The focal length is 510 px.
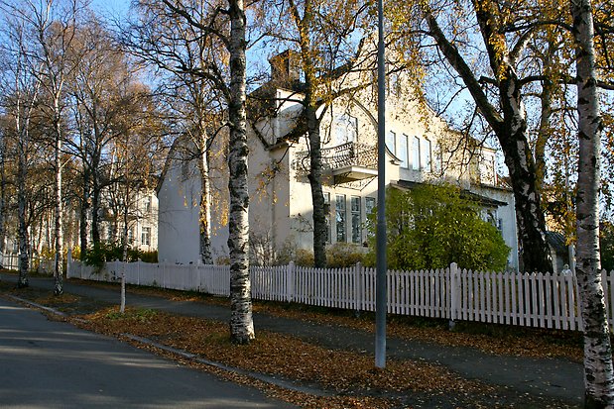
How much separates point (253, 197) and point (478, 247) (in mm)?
13813

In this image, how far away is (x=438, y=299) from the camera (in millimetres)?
11797

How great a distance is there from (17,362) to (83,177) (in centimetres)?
2567

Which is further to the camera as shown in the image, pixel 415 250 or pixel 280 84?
pixel 280 84

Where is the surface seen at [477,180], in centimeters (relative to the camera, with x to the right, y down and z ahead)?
(590, -82, 1752)

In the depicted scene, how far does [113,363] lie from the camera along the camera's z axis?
8.30 metres

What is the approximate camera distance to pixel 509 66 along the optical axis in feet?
40.5

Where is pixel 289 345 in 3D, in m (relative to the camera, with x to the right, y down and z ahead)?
(-0.34, 2.72, 9.77)

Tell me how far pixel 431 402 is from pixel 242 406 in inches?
91.2

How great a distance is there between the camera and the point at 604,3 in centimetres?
1103

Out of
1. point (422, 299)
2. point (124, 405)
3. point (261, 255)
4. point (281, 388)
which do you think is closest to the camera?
point (124, 405)

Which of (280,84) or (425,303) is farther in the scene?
(280,84)

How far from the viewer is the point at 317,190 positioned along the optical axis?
16.7m

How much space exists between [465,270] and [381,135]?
4584 millimetres

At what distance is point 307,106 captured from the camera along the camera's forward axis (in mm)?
16766

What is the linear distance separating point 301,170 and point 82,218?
59.8ft

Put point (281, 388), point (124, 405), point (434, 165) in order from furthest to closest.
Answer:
point (434, 165)
point (281, 388)
point (124, 405)

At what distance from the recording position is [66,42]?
71.2ft

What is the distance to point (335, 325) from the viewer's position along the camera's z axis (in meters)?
12.6

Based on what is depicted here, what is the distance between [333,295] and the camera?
14484 millimetres

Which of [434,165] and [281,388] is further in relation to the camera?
[434,165]

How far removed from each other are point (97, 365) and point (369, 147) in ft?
55.8

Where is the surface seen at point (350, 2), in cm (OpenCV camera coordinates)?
(108, -502, 1257)
